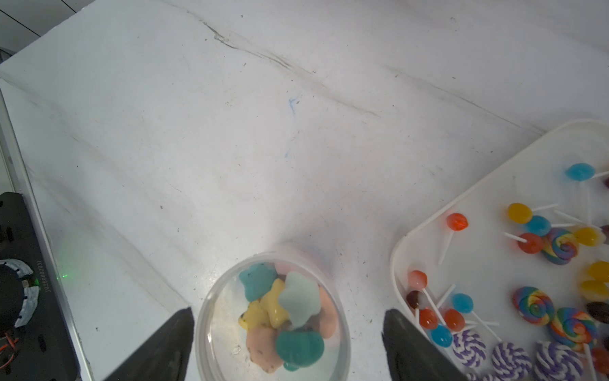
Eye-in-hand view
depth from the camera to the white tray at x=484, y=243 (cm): 20.7
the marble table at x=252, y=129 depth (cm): 23.4
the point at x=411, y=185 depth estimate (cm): 22.0
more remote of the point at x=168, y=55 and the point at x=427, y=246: point at x=168, y=55
